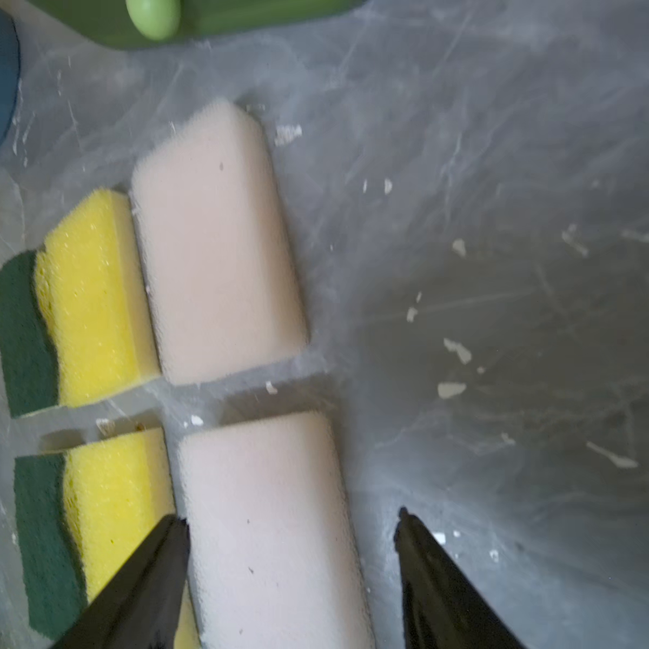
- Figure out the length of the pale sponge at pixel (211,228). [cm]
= 11.3
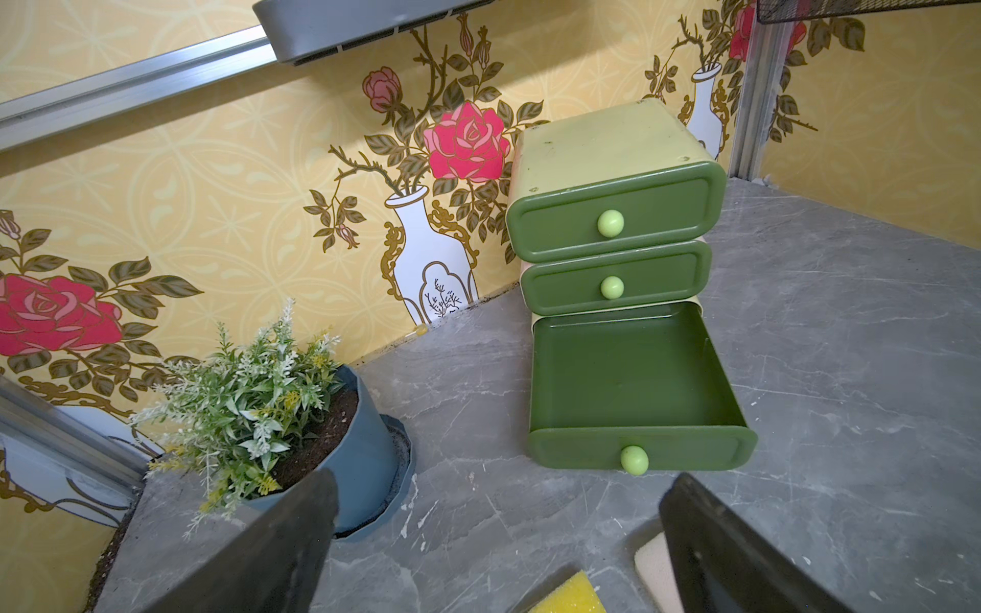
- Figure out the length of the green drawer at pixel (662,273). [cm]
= 18.6
